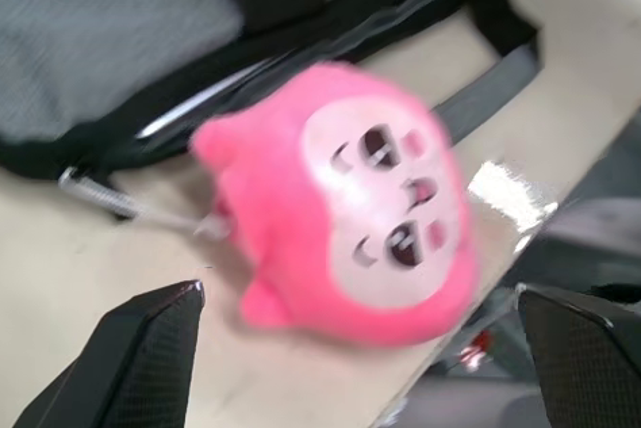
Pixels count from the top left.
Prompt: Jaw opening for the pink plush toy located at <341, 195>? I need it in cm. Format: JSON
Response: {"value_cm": 8.0}

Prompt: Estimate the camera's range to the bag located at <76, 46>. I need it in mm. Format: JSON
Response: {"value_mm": 206}

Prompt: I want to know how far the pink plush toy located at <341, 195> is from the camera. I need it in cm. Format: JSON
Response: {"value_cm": 16.1}

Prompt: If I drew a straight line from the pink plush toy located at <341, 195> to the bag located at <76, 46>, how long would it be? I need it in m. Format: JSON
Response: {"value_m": 0.127}

